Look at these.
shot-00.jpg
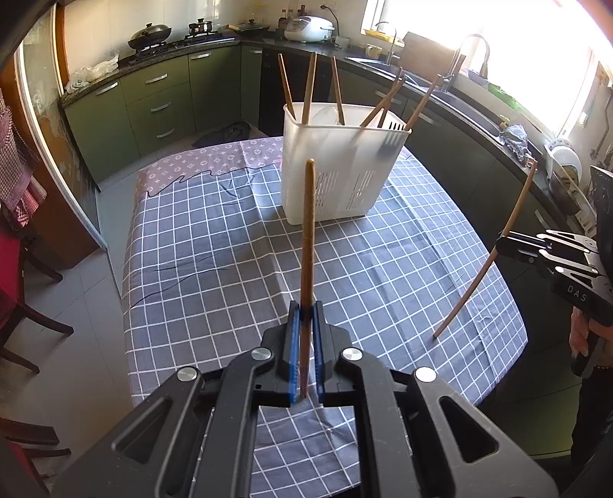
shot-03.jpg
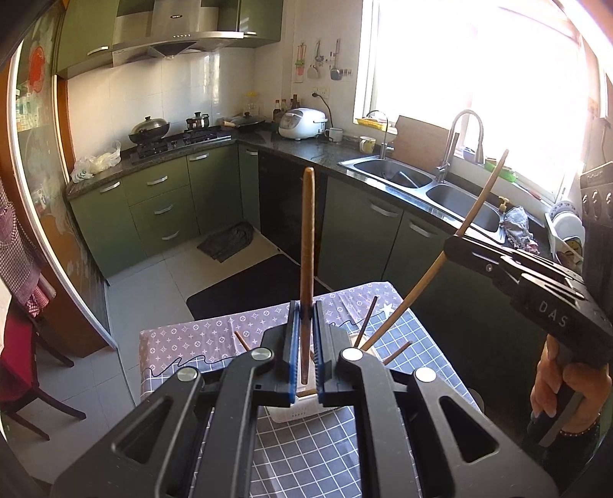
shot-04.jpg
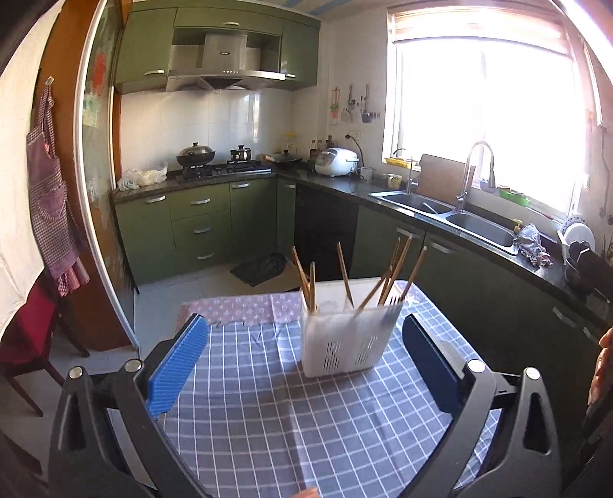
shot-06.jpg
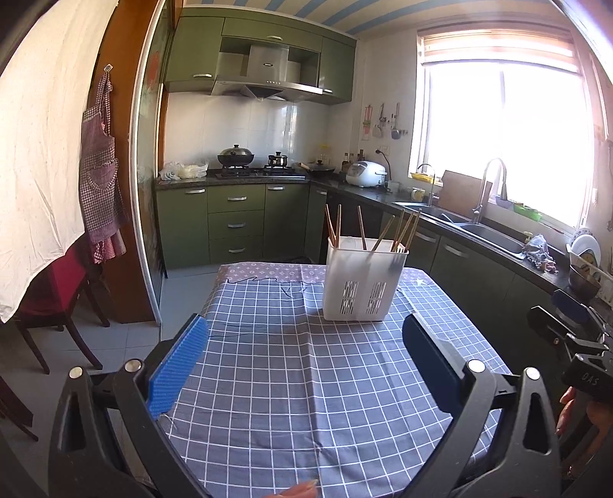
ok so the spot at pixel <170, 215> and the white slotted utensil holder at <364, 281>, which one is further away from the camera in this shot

The spot at pixel <170, 215>

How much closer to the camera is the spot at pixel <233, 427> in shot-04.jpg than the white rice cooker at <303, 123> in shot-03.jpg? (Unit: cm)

111.5 centimeters

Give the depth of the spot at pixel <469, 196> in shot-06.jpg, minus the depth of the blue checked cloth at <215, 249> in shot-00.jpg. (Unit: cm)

91.5 centimeters

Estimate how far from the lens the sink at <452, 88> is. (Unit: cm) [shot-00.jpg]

88.1 centimeters

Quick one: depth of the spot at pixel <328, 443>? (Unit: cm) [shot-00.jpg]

18.4 centimeters

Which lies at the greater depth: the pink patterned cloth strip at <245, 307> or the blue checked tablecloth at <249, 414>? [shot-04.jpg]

The pink patterned cloth strip

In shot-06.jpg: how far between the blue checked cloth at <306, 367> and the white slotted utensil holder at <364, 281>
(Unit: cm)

18.1 centimeters

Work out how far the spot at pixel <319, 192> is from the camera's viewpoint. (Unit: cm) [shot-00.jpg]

28.4 centimeters

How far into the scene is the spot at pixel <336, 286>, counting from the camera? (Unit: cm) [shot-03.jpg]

136.1 centimeters

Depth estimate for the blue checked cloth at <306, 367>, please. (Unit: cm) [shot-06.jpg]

33.9 centimeters

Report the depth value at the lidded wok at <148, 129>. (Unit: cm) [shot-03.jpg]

115.1 centimeters

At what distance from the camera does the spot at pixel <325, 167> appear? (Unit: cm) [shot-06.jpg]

211.2 centimeters

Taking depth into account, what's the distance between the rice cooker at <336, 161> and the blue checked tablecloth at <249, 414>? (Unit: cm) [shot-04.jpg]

162.4 centimeters

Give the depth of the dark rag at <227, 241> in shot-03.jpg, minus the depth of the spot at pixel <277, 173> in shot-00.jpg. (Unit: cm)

142.8 centimeters

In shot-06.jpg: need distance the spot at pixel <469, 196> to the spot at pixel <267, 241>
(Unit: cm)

162.7 centimeters

